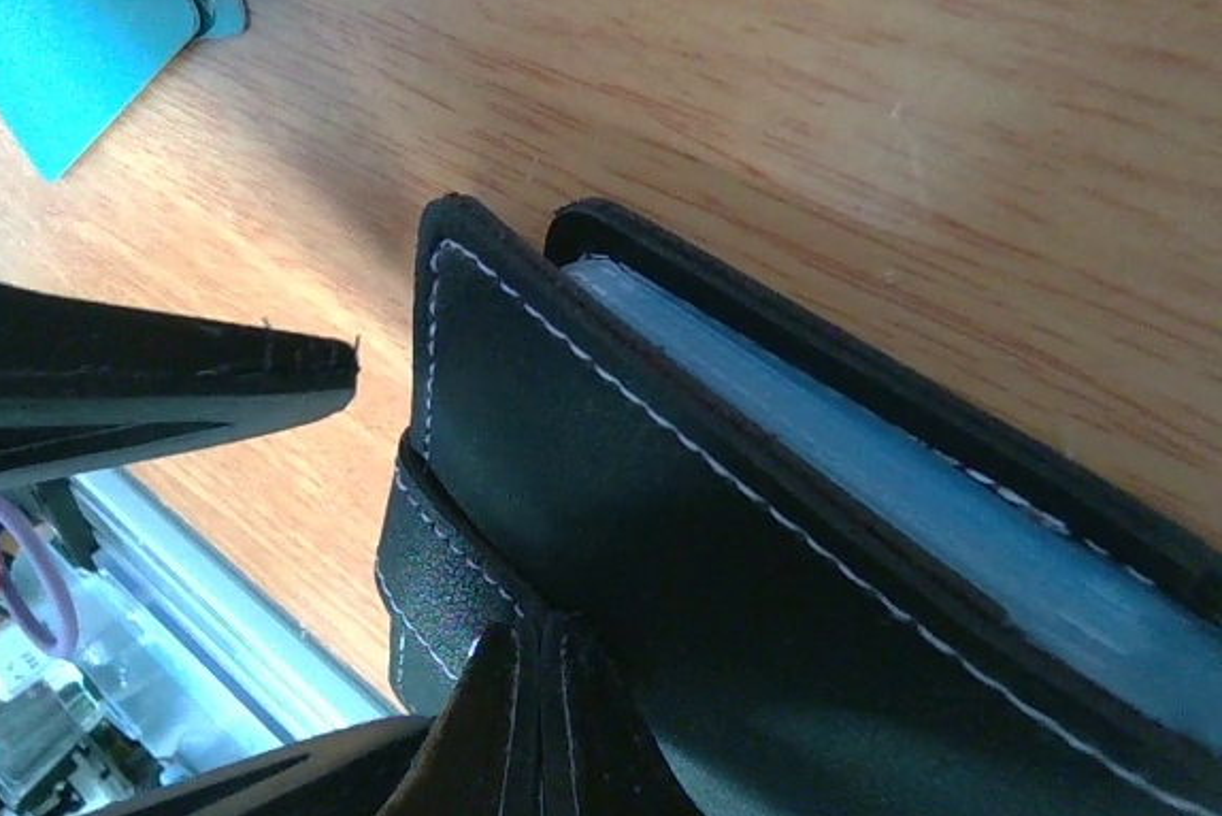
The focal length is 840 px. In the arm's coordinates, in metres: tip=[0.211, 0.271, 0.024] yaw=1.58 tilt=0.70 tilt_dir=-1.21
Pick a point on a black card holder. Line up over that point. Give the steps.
Black card holder: pixel (861, 710)
Spot straight below the gripper: (634, 560)
Offset right in the picture ≈ 0.032 m
Offset up in the picture ≈ 0.026 m, after correcting for the viewing angle (in raw pixels, the point is below the landing spot)
Picture right, in the arm's axes = (cos(yaw), sin(yaw)) = (cos(1.58), sin(1.58)) = (-0.009, 1.000)
Picture up, in the arm's axes = (-sin(yaw), cos(yaw)) = (-1.000, -0.009)
Move = offset right * picture right + offset up * picture up = 0.032 * (-0.009, 1.000) + 0.026 * (-1.000, -0.009) = (-0.026, 0.032) m
New position = tip + move = (0.211, 0.271) + (-0.026, 0.032) = (0.185, 0.303) m
Length of the move = sqrt((-0.026)^2 + 0.032^2) = 0.041 m
Already lined up (within 0.02 m)? 0.041 >= 0.02, so no
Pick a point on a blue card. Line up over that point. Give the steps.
Blue card: pixel (60, 54)
Spot straight below the gripper: (634, 560)
Offset right in the picture ≈ -0.107 m
Offset up in the picture ≈ 0.044 m
Picture right, in the arm's axes = (cos(yaw), sin(yaw)) = (cos(1.58), sin(1.58)) = (-0.009, 1.000)
Picture up, in the arm's axes = (-sin(yaw), cos(yaw)) = (-1.000, -0.009)
Move = offset right * picture right + offset up * picture up = -0.107 * (-0.009, 1.000) + 0.044 * (-1.000, -0.009) = (-0.043, -0.107) m
New position = tip + move = (0.211, 0.271) + (-0.043, -0.107) = (0.168, 0.164) m
Length of the move = sqrt((-0.043)^2 + (-0.107)^2) = 0.115 m
Already lined up (within 0.02 m)? 0.115 >= 0.02, so no
